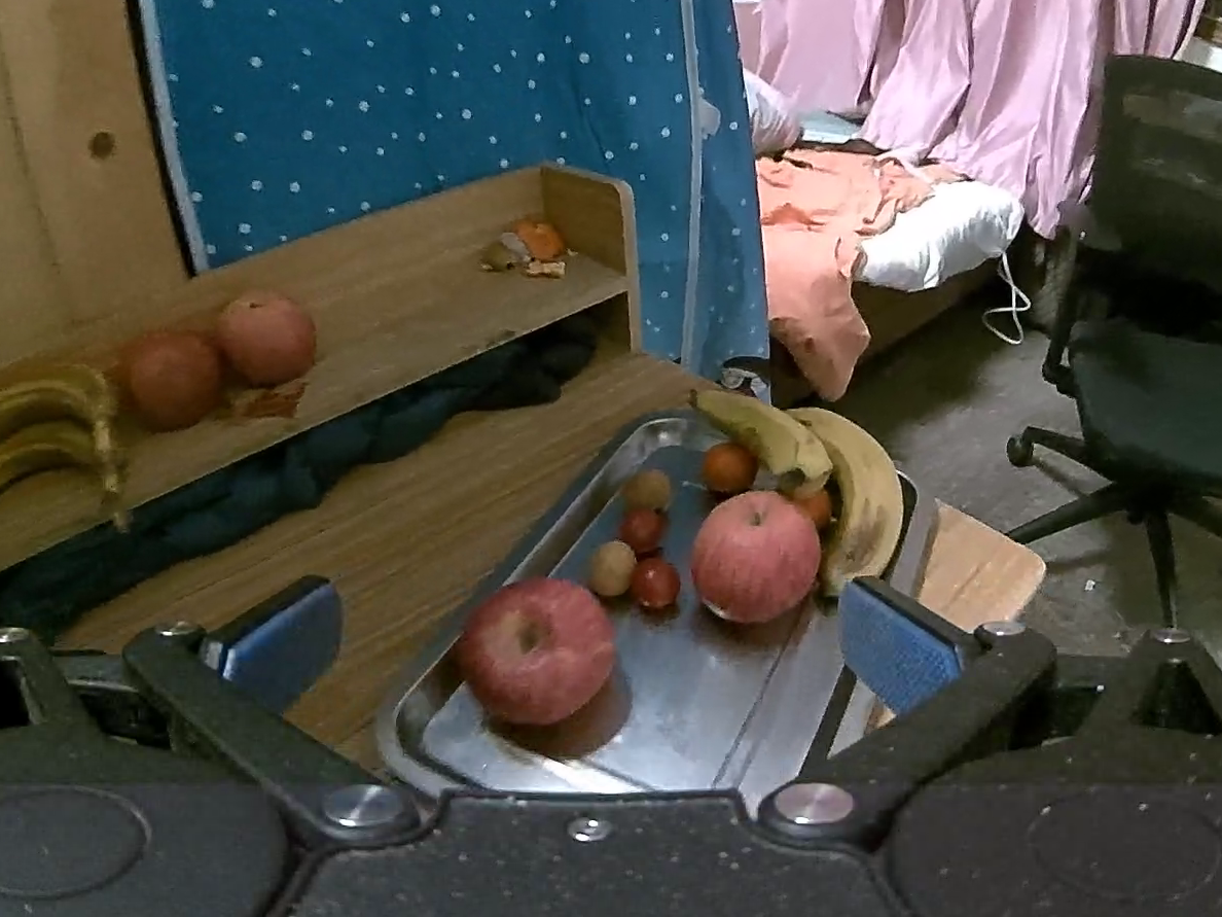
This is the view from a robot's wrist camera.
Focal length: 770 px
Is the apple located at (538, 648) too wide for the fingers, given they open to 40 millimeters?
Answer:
Yes
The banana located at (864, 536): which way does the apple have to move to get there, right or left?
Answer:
Right
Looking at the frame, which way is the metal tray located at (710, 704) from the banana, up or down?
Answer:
Down
